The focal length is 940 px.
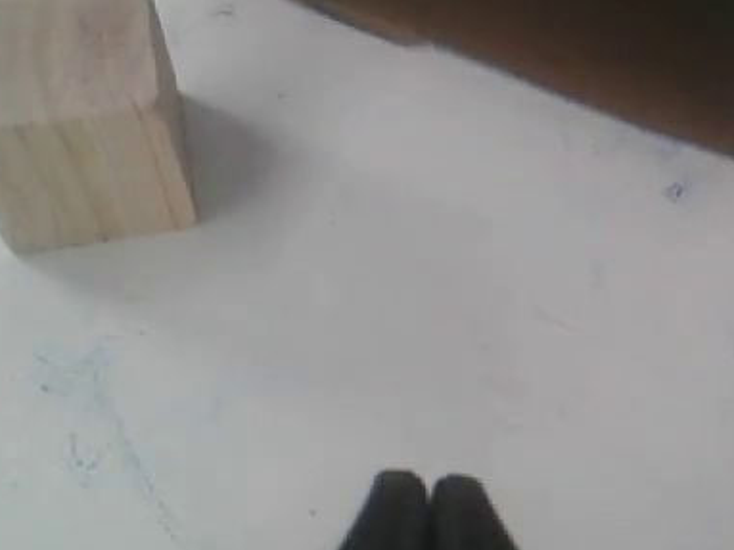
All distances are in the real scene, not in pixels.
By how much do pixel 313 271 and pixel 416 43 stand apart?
0.107m

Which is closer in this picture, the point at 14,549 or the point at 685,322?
the point at 14,549

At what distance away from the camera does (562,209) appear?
1.069ft

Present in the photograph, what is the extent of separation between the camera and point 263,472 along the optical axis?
28.0 centimetres

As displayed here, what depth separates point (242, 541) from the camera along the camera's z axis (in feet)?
0.886

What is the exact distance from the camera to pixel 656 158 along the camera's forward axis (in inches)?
13.26

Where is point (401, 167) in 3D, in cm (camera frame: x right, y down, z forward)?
(1.2, -3.8, 33.6)

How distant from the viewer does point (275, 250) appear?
31.9cm

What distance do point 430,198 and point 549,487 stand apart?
0.109m

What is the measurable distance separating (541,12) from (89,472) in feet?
0.771

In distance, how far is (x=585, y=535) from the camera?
0.268 meters

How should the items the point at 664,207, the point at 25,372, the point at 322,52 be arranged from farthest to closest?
the point at 322,52, the point at 664,207, the point at 25,372

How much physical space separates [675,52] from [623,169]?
0.189 feet

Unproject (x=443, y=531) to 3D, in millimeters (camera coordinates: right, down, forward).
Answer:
(8, 27, 98)

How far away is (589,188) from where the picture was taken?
33.0 centimetres

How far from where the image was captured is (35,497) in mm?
278

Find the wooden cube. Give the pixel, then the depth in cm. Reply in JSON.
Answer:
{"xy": [64, 104], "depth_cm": 27.2}

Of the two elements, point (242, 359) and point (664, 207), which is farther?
point (664, 207)
